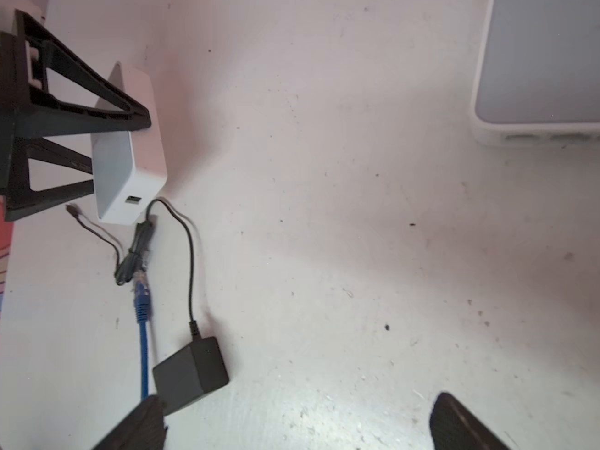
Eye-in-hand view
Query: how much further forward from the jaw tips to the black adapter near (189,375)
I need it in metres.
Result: Approx. 0.089m
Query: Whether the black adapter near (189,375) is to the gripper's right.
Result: Nope
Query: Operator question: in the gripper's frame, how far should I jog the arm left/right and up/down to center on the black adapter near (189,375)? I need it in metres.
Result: 0.069m to the left; 0.089m down
